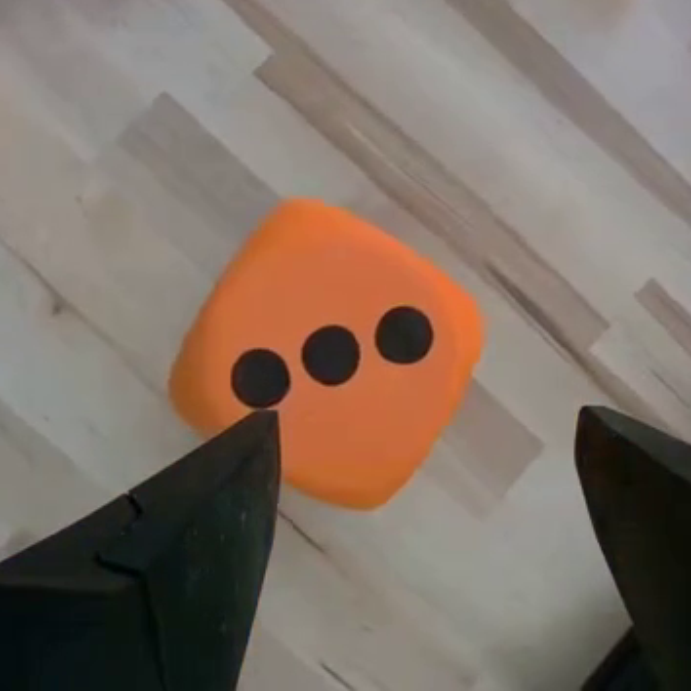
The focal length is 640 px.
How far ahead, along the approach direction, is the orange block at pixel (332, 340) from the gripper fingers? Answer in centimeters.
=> Close to 7.7 centimeters.
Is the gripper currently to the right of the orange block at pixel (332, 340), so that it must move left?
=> yes
